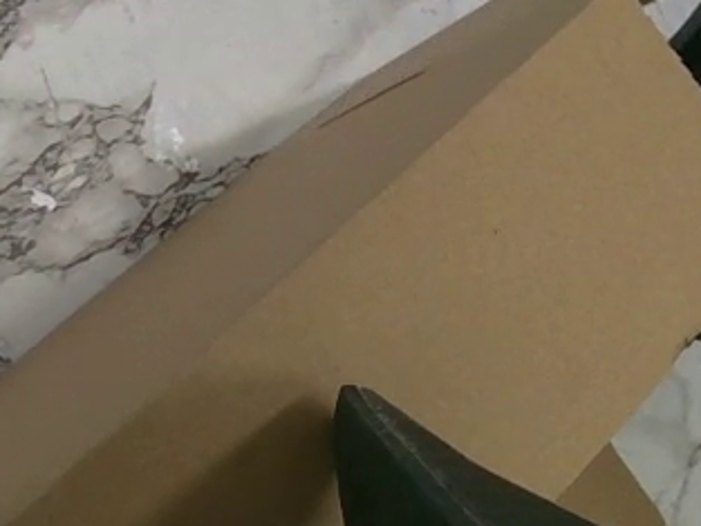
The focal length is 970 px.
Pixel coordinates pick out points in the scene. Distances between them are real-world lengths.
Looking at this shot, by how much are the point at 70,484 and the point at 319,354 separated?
43 mm

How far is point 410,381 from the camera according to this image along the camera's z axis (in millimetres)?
159

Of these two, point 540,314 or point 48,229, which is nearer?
point 540,314

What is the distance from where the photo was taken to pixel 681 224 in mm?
188

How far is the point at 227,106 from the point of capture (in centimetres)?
35.0

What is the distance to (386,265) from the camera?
158 millimetres

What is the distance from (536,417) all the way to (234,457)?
5.3 centimetres

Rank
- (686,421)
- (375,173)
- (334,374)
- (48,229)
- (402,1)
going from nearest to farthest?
1. (334,374)
2. (375,173)
3. (48,229)
4. (402,1)
5. (686,421)

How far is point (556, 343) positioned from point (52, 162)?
202 mm

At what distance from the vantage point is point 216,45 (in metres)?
0.35

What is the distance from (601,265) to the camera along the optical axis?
0.586ft

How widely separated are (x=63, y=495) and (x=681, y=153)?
4.97 inches

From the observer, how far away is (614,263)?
0.591 ft

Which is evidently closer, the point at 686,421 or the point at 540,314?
the point at 540,314

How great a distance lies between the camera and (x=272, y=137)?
35.7 centimetres

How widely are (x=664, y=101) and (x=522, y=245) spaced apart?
43 millimetres

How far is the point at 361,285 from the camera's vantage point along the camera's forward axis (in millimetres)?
156

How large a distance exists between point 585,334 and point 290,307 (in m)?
0.06

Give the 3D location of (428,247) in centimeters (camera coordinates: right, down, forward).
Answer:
(1.2, -0.2, 16.2)

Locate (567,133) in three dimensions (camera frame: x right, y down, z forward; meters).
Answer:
(0.036, -0.022, 0.179)

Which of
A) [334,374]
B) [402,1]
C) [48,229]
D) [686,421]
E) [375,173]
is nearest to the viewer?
[334,374]

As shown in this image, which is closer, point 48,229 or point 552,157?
point 552,157

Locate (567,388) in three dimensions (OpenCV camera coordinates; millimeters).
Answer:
(35, 21, 172)
